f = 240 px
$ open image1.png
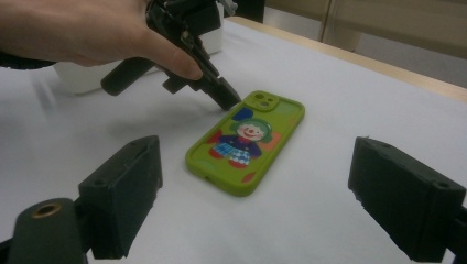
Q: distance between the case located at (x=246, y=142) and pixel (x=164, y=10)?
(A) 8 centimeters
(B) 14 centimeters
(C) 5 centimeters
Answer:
(B)
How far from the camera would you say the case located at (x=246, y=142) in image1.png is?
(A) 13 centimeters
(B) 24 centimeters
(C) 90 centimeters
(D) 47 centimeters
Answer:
(B)
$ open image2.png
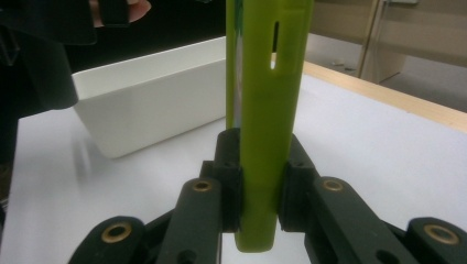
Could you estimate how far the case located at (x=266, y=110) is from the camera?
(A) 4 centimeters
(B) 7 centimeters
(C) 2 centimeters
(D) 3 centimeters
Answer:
(B)
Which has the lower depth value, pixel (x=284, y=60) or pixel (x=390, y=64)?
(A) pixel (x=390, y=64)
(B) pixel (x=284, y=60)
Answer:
(B)
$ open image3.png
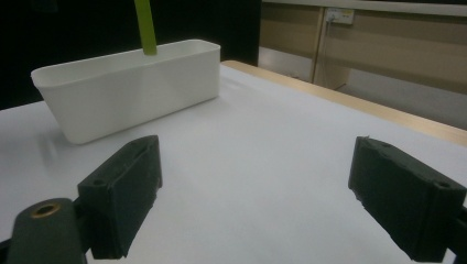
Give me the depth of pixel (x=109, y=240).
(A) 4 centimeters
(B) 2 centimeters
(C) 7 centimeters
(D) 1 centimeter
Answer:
(C)
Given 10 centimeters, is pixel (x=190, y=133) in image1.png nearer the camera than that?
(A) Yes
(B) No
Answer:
(B)
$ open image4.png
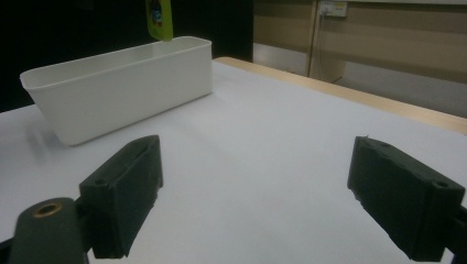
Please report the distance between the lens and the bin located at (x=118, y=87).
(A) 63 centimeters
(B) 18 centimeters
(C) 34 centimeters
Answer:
(C)
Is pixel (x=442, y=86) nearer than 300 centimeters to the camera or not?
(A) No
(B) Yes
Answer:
(B)
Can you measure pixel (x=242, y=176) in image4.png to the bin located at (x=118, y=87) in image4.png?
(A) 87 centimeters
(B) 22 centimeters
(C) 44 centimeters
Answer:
(B)
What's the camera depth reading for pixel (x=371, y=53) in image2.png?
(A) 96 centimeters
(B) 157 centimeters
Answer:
(B)
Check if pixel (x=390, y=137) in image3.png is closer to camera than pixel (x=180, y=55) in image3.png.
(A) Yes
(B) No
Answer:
(A)
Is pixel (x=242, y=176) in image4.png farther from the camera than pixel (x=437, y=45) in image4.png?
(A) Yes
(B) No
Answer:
(B)
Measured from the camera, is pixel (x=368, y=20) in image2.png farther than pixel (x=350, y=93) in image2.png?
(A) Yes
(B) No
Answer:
(A)
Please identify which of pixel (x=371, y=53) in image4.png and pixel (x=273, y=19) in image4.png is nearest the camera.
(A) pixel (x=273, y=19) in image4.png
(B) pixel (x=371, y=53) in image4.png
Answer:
(B)
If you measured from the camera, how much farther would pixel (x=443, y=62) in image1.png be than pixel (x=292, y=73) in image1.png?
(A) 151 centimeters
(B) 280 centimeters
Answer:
(A)
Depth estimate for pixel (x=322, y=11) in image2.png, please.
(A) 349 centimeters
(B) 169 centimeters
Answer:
(B)
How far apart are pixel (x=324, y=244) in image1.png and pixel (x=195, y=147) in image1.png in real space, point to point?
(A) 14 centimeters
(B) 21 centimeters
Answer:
(A)
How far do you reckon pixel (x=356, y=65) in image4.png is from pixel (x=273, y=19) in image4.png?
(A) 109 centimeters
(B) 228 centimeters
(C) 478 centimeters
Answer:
(A)
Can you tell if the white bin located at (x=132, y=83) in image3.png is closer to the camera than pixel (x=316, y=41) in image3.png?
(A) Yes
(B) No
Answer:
(A)
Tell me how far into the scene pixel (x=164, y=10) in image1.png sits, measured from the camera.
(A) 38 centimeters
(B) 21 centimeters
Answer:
(B)
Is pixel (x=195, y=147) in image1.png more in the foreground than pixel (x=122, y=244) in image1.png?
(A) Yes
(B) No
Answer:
(B)
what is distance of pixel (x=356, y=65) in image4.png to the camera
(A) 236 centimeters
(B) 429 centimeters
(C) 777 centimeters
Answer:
(A)
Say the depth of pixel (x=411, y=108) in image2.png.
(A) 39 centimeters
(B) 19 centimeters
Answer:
(A)
